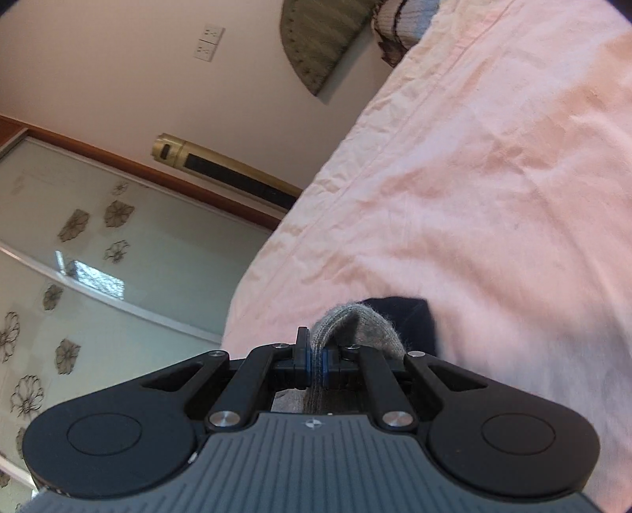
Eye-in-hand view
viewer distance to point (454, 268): 17.1cm
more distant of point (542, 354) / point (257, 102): point (257, 102)
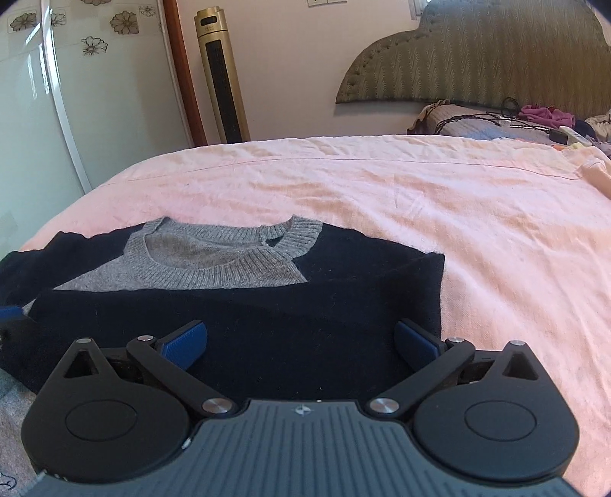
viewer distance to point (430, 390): 6.1cm
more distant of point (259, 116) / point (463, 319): point (259, 116)
